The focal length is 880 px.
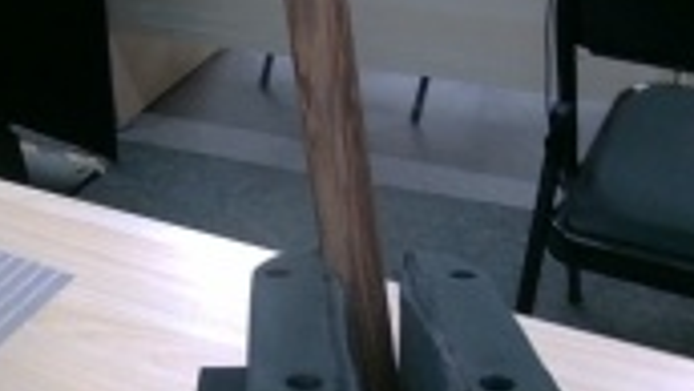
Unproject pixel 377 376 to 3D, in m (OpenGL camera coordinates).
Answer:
(0.003, -0.020, -0.097)

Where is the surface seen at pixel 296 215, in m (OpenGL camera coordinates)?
(-0.103, -0.042, -1.745)

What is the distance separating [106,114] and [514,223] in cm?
79.4

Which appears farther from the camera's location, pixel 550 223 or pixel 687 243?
pixel 550 223

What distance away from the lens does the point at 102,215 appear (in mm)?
583

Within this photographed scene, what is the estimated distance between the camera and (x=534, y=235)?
3.394 feet

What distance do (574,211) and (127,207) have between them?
1.07 m

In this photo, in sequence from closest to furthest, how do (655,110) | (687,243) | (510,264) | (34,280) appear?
(34,280) → (687,243) → (655,110) → (510,264)

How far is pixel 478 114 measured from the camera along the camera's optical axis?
81.05 inches

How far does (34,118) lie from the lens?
169.7cm

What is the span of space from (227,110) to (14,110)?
1.819 ft

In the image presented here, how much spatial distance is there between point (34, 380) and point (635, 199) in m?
0.72

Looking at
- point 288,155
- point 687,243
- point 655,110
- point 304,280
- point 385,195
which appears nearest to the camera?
point 304,280

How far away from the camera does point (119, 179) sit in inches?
74.15

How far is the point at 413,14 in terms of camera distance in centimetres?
163.1

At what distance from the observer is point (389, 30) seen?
1671 millimetres

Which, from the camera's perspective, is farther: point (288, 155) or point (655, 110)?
point (288, 155)

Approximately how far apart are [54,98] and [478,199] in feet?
2.78

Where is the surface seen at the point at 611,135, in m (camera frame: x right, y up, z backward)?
(0.320, 0.072, -1.106)

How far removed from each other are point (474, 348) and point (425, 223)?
1632mm

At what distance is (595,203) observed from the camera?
0.98m

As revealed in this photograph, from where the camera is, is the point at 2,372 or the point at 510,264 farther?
the point at 510,264

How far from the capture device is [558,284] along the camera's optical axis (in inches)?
60.10
